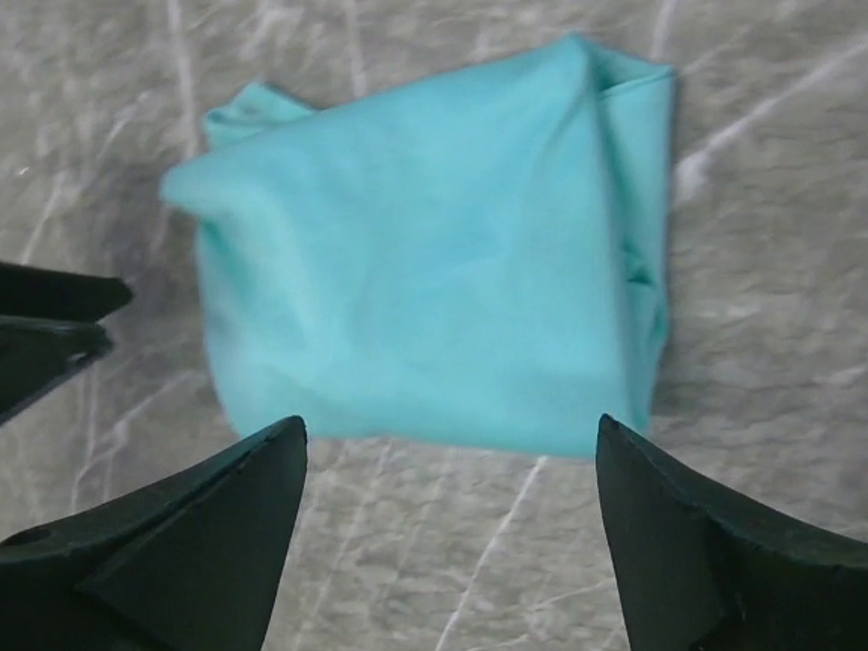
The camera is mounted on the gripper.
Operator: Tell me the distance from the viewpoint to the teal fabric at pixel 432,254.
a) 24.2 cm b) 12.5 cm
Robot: a) 24.2 cm
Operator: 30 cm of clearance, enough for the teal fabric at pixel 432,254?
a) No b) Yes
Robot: b) Yes
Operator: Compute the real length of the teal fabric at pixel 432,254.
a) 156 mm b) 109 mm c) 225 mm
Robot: c) 225 mm
